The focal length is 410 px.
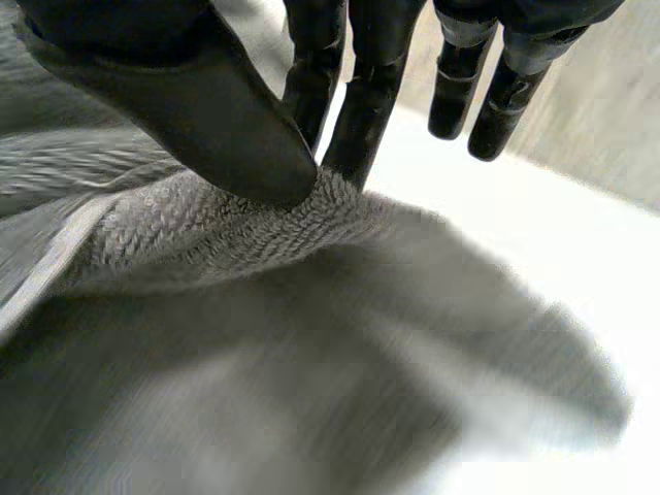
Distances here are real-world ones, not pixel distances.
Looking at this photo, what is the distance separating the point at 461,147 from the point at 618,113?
0.691 feet

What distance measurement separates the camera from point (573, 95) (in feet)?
1.90

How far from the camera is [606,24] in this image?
0.53 m

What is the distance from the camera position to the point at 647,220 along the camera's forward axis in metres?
0.51

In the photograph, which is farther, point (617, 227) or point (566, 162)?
point (566, 162)

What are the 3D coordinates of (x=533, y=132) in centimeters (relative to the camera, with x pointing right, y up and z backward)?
(32.1, 17.3, -62.5)

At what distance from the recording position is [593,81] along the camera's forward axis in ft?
1.83

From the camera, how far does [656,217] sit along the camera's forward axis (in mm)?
529

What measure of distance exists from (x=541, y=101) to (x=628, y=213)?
0.682 feet

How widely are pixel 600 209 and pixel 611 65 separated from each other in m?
0.20

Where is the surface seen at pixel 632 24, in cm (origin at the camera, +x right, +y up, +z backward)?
(39.3, 28.2, -51.7)

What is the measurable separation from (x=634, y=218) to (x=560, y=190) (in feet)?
0.30

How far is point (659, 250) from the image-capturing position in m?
0.43

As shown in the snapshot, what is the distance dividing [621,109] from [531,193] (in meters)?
0.20

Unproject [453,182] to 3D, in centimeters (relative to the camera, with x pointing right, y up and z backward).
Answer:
(14.2, 6.9, -45.4)

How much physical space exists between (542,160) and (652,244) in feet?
0.75

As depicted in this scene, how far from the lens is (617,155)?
0.56 metres

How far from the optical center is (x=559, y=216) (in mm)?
446

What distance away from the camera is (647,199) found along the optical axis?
0.55 metres
